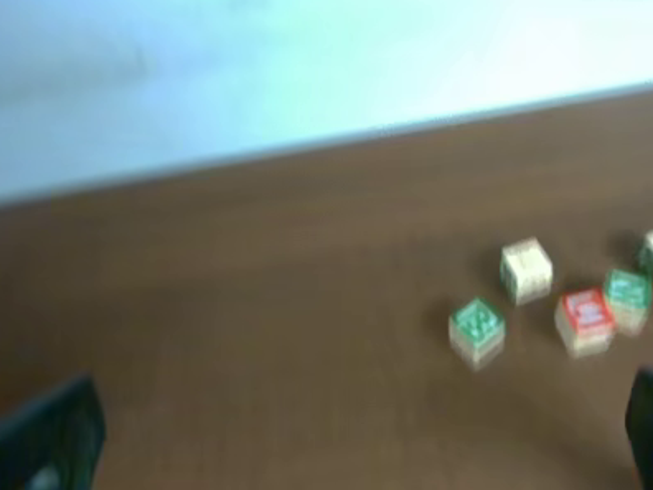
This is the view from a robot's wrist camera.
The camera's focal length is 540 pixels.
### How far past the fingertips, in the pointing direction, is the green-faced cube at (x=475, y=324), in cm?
roughly 24 cm

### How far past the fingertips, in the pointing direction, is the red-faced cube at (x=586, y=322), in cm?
roughly 24 cm

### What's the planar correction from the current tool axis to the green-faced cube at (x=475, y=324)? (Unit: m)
0.08 m to the right; 0.17 m down

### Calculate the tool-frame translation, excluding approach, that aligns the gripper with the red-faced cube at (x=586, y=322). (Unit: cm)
16 cm to the right; 17 cm down

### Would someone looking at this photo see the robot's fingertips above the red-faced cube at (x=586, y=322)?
no

